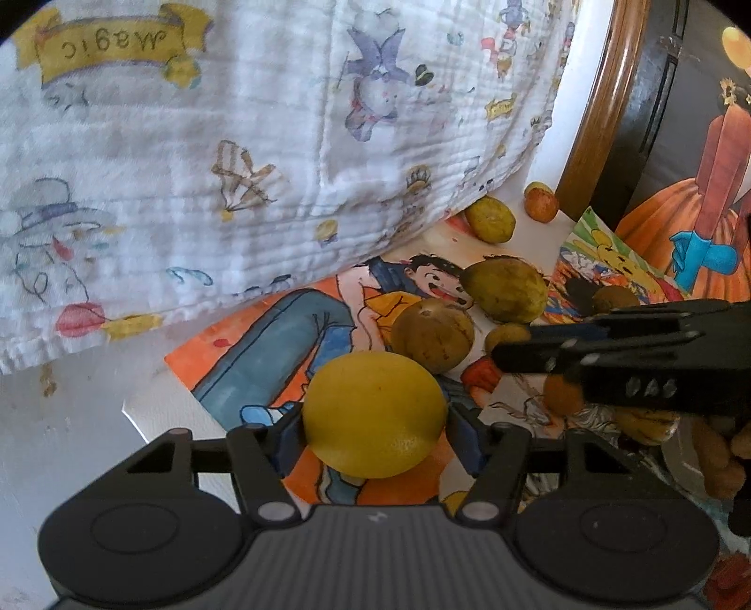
Depth reading at the white printed cloth? Use mm. Use a full sentence.
Answer:
Relative to the camera, the white printed cloth sits at a depth of 118 mm.
i wonder if the large yellow fruit @ (372, 412) is wider than 100 mm
Answer:
No.
What's the depth of the small orange fruit @ (561, 393) in this frame? Use mm. Use a full sentence.
Answer:
The distance from the camera to the small orange fruit @ (561, 393) is 202 mm.
Is the cartoon poster nearer the camera than the large yellow fruit @ (372, 412), or is it the reverse? Use a full sentence.
Answer:
In the comparison between the cartoon poster and the large yellow fruit @ (372, 412), the closer to the camera is the large yellow fruit.
